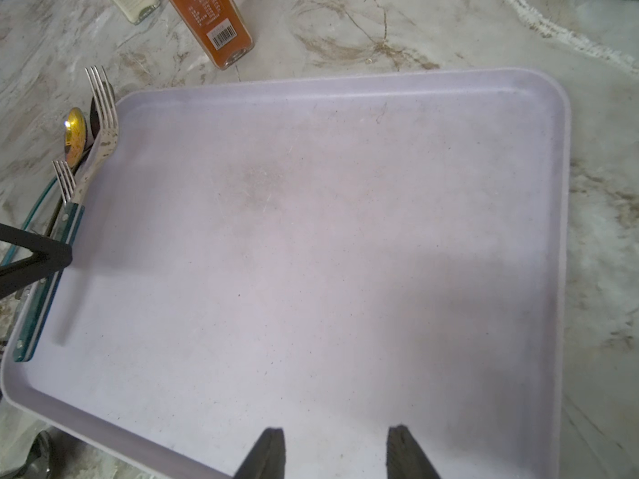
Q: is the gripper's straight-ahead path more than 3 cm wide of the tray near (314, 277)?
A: No
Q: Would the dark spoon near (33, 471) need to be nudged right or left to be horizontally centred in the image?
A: Right
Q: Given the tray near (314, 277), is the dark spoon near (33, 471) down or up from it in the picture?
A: Down
